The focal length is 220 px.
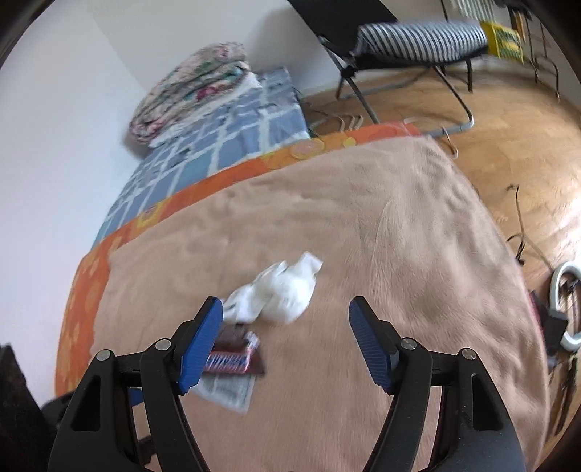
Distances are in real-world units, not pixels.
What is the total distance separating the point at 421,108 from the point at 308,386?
121.0cm

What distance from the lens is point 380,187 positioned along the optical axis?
0.239m

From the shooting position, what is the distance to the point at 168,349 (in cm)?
6.7

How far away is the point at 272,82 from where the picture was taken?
2.817 feet

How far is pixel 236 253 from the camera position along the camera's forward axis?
263mm

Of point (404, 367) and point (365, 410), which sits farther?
point (365, 410)

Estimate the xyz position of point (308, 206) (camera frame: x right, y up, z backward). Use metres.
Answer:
(0.027, 0.042, -0.262)

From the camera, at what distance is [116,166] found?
923 millimetres

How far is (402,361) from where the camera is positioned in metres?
0.064

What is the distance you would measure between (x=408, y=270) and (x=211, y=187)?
1.198 feet

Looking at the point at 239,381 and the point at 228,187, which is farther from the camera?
the point at 228,187

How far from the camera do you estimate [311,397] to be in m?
0.149

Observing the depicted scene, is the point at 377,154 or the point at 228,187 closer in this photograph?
the point at 377,154

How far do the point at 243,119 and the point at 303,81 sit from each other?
0.981 meters

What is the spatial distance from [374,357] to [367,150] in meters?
0.284

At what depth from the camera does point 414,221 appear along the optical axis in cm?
20.1

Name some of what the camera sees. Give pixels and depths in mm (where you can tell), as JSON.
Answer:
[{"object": "tissue", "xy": [280, 294], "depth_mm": 176}, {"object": "wrapper", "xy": [236, 358], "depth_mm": 172}, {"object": "wooden floor", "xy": [508, 145]}]

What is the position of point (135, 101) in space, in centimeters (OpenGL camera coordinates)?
(-104.6, 97.8, -106.3)
